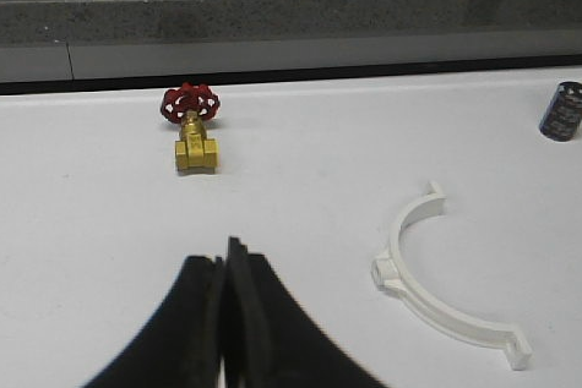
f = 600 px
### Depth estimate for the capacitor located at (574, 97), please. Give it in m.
~0.508 m

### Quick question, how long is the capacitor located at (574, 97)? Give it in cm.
~5.2 cm

